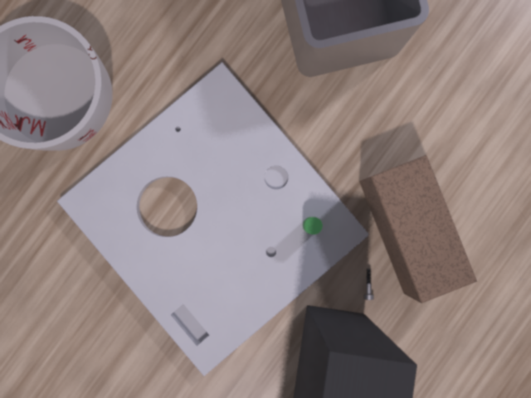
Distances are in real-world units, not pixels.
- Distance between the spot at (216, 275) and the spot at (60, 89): 7.0 inches
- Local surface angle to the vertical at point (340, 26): 90 deg
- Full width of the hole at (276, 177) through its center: 0.7 inches
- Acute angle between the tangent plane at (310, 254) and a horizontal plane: 0 deg
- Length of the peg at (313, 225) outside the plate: 0.9 inches
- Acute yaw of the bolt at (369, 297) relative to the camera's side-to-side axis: 90 deg
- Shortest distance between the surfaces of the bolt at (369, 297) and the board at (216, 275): 0.7 inches
